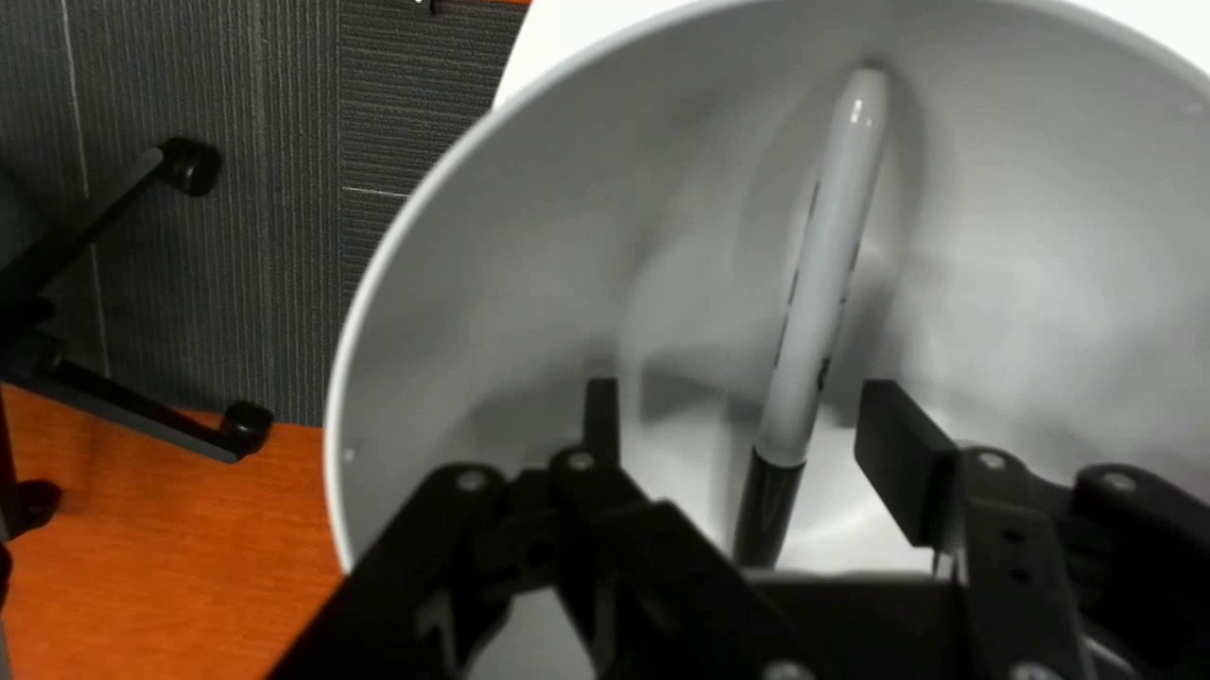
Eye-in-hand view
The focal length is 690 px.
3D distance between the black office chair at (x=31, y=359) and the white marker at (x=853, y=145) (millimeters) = 1004
